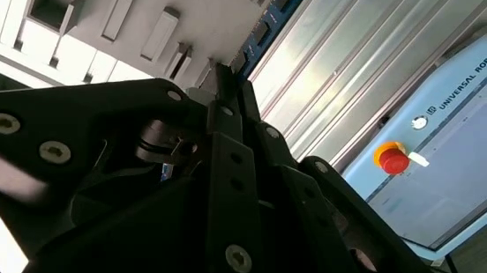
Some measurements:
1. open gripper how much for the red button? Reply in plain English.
Maybe 29 mm.
